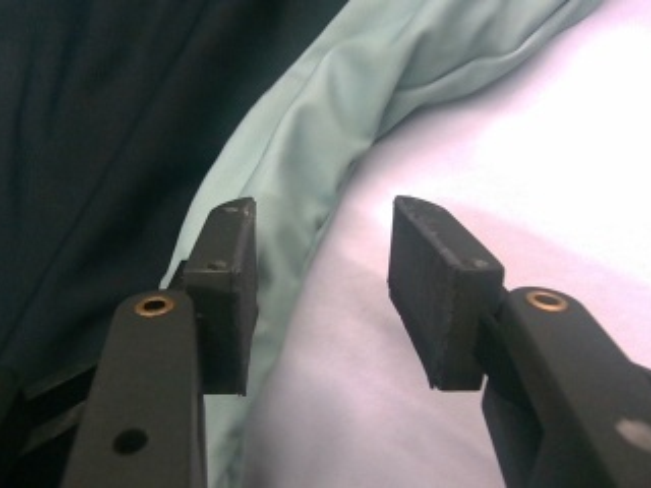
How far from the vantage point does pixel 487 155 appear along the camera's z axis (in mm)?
139

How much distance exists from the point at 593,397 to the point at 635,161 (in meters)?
0.103

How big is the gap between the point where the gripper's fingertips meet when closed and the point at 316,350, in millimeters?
23

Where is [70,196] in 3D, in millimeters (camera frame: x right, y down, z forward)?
(-90, -17, 148)

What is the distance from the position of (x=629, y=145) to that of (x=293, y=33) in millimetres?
111

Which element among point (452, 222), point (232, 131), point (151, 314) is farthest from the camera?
point (232, 131)

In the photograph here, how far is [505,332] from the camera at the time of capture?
0.239 feet

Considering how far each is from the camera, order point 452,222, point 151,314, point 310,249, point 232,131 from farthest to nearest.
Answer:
1. point 232,131
2. point 310,249
3. point 452,222
4. point 151,314

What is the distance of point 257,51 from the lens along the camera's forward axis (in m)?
0.155

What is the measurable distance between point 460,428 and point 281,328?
0.168ft

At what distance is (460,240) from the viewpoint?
8.8 cm

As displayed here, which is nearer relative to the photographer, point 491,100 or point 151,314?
point 151,314

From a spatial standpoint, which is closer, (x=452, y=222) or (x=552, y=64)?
(x=452, y=222)

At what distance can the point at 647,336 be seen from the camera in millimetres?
113

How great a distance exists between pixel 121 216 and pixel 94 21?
8.8 cm

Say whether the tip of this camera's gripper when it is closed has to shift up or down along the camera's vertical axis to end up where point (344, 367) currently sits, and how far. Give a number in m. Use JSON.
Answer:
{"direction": "down", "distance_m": 0.025}

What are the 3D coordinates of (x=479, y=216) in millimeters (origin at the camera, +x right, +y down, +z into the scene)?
(44, -8, 131)

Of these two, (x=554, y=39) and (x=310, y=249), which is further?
(x=554, y=39)

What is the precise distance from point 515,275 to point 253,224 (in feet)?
0.244

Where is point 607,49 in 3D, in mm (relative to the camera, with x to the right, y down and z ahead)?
(90, -63, 149)

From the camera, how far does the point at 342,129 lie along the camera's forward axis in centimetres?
12.2

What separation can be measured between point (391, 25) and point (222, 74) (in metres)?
0.060

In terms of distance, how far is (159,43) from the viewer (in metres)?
0.158

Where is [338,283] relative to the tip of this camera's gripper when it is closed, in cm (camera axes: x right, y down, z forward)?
(0.3, 0.3, 1.6)

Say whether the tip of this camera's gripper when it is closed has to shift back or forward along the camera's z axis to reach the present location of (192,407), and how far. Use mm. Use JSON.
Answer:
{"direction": "back", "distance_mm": 62}

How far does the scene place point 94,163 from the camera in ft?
0.494

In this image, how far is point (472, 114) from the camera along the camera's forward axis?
5.75 inches
